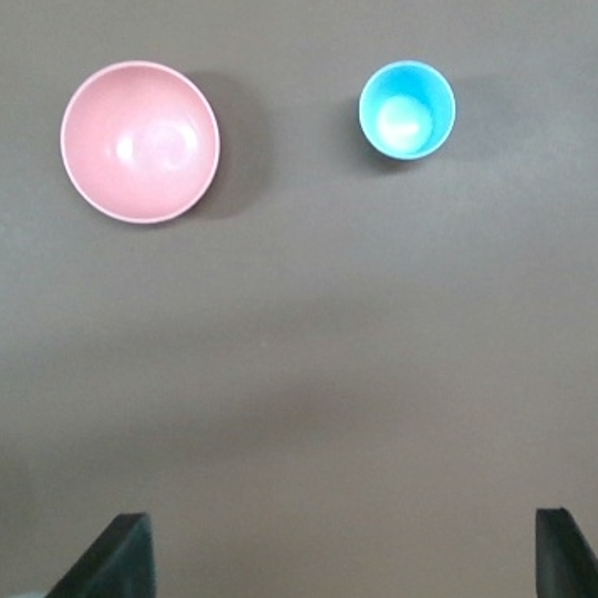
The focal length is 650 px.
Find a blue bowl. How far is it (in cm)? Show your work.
Pixel: (407, 101)
Edge pixels: (360, 110), (454, 110)
Apparent size = 454 - 360 = 94 px
Physical size ≈ 8.0 cm
Distance from the camera = focal length · physical size / apparent size = 650 · 8.0 / 94 = 55.3 cm
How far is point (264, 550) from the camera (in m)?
0.639
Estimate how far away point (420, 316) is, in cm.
61.6
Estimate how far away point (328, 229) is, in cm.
60.8
